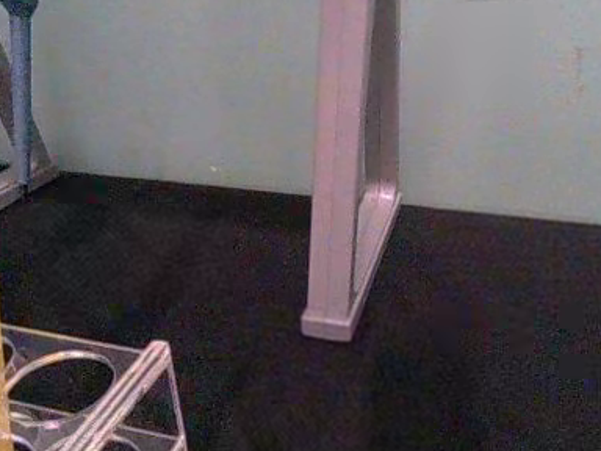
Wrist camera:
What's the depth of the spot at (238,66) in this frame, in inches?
17.8
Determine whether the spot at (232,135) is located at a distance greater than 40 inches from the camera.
no
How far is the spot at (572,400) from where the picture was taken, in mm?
261
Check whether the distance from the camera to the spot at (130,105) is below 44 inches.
yes
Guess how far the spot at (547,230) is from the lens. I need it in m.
0.409
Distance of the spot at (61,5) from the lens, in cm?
47.0
